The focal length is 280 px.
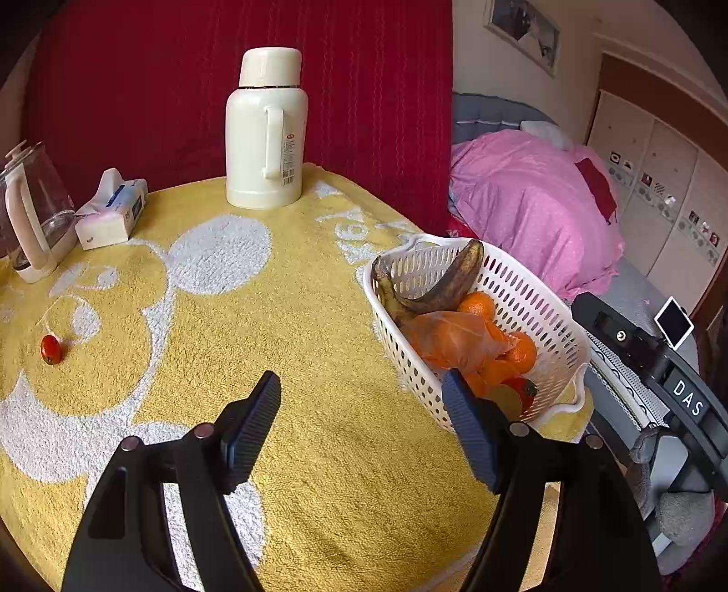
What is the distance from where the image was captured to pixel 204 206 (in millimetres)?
368

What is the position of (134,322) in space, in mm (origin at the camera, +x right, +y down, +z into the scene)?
(-218, 21, 204)

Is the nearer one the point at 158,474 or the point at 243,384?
the point at 158,474

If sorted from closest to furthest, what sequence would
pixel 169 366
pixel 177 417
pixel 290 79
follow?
pixel 177 417 → pixel 169 366 → pixel 290 79

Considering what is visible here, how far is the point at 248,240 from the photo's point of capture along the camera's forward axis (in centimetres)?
31.0

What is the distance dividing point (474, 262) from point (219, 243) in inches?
11.06

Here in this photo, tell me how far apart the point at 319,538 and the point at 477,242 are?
26.4 cm

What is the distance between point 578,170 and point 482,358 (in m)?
1.58

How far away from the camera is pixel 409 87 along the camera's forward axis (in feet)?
2.83

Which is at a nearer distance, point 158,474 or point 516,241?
point 158,474

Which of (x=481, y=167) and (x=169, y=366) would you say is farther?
(x=481, y=167)

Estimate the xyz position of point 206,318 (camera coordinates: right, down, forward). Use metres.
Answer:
(-0.140, 0.016, 0.226)

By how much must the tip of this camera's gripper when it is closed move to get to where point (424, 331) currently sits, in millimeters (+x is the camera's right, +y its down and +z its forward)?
(45, -13, 65)

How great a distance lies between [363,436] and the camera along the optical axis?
0.18m

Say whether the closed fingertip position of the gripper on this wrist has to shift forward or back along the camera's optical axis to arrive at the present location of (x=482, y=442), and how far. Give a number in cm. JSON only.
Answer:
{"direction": "back", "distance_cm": 6.0}

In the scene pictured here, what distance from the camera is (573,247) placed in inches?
31.99

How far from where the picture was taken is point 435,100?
936 mm

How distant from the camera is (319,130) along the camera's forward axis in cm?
82.1

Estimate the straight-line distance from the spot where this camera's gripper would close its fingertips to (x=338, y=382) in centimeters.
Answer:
8.1

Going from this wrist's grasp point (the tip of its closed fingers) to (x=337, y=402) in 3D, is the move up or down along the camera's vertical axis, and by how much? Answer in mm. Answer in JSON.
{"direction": "down", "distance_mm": 39}

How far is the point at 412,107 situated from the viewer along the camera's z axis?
91.4cm

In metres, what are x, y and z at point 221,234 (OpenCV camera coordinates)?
(-0.176, -0.083, 0.316)

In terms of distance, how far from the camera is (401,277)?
9.21 inches

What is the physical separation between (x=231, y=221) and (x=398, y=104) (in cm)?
90.9

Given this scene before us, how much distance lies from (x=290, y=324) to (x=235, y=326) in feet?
0.16

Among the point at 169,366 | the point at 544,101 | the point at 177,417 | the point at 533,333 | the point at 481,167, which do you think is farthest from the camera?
the point at 544,101

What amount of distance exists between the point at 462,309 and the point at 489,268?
0.194 feet
